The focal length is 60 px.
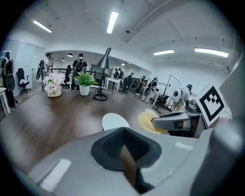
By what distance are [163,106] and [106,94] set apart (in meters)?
3.760

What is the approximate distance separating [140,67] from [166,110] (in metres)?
3.311

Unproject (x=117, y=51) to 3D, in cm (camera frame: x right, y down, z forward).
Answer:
(-34.2, -286.7, 287.3)

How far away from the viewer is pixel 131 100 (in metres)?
0.670

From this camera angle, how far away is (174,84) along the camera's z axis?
80.10 inches

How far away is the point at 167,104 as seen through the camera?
3.036 m

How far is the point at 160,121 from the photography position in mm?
133

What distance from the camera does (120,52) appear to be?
2956 mm

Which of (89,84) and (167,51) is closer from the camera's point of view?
(89,84)

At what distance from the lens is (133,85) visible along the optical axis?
4.334 metres

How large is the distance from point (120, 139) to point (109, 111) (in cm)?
29.0

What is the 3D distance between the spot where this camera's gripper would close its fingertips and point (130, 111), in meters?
0.328

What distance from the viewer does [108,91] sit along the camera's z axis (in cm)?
334.5

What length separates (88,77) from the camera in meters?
0.445

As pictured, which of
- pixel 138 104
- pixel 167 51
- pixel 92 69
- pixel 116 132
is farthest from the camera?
pixel 92 69

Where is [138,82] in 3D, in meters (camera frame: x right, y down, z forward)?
(1.154, -1.278, 4.197)

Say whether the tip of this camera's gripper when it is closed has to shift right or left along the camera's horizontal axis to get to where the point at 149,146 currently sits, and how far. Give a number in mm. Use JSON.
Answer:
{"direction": "right", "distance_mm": 18}

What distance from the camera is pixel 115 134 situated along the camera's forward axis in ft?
0.249

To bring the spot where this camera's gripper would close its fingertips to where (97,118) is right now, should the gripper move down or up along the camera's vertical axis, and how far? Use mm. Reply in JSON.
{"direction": "down", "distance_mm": 48}

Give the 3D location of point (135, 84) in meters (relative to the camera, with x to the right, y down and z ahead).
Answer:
(0.937, -1.150, 4.303)

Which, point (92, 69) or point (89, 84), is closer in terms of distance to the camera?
point (89, 84)

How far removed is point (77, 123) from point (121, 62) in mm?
4824

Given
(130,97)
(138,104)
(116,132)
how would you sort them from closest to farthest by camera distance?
(116,132) → (138,104) → (130,97)

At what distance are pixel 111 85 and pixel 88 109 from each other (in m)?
4.573

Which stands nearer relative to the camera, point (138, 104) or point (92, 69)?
point (138, 104)

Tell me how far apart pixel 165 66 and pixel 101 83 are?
4.595m

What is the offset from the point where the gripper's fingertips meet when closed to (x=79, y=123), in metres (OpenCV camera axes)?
(-0.202, 0.055, 0.099)
